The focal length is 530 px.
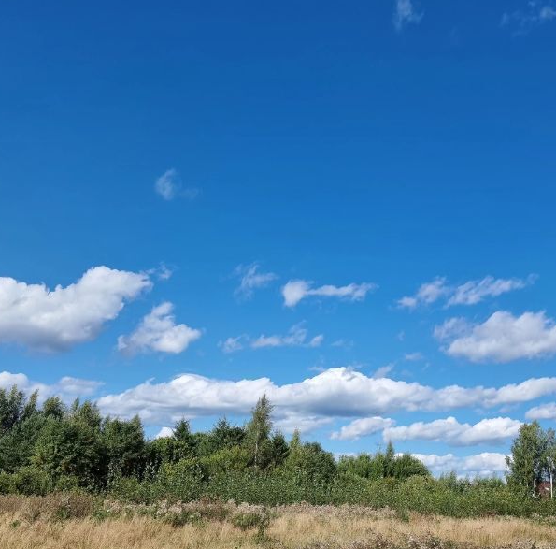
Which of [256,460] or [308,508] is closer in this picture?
[308,508]

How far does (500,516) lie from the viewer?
2185cm

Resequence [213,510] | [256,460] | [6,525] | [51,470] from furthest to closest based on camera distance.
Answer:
[256,460] → [51,470] → [213,510] → [6,525]

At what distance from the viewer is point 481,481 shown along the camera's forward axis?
43726 millimetres

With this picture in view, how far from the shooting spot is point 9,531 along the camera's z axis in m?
10.6

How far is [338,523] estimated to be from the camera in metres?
14.8

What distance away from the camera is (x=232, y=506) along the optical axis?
1790cm

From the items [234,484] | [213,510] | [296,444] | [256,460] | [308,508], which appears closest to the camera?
[213,510]

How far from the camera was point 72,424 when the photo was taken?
37.8 metres

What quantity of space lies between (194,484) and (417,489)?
56.2 ft

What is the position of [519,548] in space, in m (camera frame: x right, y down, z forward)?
(3.98, 4.53, 8.39)

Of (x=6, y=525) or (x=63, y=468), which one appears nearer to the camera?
(x=6, y=525)

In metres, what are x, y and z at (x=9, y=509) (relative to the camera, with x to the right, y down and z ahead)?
(-7.31, 6.43, 14.32)

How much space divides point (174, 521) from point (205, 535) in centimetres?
279

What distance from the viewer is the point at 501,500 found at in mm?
25218

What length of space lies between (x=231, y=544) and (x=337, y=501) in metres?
15.8

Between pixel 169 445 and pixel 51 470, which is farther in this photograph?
pixel 169 445

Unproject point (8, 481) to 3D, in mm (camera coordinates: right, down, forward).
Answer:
(-14030, 10842, 27466)

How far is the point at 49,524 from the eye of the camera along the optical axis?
11969 mm

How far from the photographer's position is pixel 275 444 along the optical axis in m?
51.2

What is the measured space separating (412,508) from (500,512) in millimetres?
4409

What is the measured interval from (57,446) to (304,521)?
2606cm

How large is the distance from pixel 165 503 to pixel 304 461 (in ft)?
100.0
